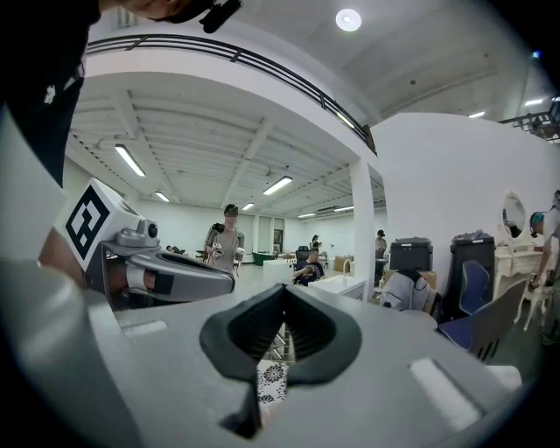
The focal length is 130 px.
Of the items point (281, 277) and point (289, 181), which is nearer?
point (289, 181)

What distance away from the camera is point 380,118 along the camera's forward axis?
351.0cm

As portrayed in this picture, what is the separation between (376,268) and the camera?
2.537 meters

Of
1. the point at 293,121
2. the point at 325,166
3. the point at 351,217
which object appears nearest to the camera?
the point at 293,121

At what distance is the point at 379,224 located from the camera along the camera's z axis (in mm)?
4182

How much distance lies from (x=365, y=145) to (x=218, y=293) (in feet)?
9.184

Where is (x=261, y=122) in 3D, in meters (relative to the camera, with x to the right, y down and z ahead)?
(-0.285, -1.268, 1.480)

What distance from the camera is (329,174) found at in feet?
9.380

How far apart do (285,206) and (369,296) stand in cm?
423.2

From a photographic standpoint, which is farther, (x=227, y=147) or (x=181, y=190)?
(x=181, y=190)

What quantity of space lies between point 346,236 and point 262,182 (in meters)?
3.939

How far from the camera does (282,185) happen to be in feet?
9.166

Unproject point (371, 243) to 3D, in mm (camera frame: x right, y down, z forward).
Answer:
(1240, 349, 1626)

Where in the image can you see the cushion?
[273,381]

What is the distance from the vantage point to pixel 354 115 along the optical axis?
3905mm

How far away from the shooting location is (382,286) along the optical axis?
2049 mm

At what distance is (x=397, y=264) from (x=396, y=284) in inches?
25.40

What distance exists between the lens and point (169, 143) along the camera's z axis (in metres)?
1.597
